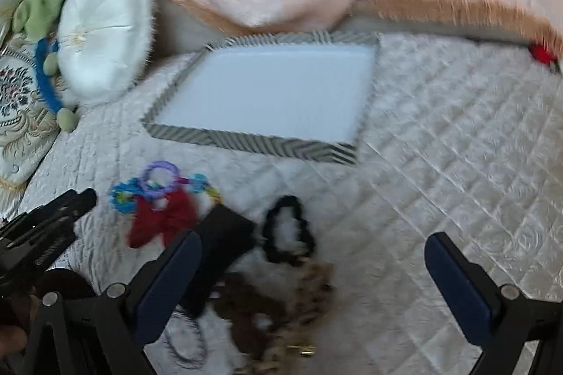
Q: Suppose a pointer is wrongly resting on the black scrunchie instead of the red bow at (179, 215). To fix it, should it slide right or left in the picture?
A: left
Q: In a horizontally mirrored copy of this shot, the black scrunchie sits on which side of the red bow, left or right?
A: left
